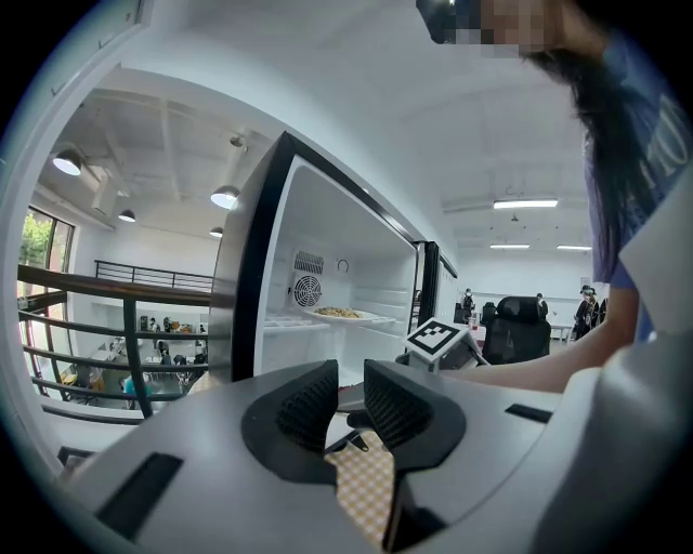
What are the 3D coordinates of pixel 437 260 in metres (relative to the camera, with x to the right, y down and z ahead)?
(0.248, -0.051, 0.418)

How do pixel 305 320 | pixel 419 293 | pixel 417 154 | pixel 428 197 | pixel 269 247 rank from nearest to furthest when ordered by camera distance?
pixel 269 247
pixel 305 320
pixel 419 293
pixel 417 154
pixel 428 197

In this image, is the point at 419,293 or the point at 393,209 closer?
the point at 419,293

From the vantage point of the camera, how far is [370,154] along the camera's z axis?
1548 millimetres

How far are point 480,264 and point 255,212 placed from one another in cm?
696.0

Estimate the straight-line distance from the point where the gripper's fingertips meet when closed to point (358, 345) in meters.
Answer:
0.43

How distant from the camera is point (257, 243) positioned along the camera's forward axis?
0.447 feet

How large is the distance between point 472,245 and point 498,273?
1392 mm

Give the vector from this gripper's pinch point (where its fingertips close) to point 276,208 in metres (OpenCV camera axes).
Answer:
(-0.079, -0.123, 0.037)

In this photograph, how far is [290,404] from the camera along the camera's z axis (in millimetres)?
61

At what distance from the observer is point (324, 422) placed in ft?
0.27

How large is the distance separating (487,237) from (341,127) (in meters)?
5.76

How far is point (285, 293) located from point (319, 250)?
0.493 ft

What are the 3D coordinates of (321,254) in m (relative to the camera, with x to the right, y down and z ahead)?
(-0.077, -0.067, 0.454)

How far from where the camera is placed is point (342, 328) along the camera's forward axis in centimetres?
53.6

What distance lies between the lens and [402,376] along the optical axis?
79 millimetres

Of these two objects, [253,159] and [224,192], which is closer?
[224,192]

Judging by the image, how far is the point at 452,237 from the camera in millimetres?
4588

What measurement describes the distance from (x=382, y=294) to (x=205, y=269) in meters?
5.17

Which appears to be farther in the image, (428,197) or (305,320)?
(428,197)

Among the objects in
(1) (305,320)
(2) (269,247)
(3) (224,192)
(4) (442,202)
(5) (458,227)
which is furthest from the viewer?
(5) (458,227)

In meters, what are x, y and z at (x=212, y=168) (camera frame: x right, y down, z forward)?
(-2.745, -2.242, 2.362)

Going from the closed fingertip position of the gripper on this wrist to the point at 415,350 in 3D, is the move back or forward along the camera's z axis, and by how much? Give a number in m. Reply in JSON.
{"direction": "forward", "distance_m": 0.072}

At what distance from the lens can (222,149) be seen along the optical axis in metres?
2.00

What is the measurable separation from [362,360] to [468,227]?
5.53 meters

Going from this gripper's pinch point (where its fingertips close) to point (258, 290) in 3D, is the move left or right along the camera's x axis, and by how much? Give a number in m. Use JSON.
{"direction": "left", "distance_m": 0.091}

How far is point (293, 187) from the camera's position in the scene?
197 millimetres
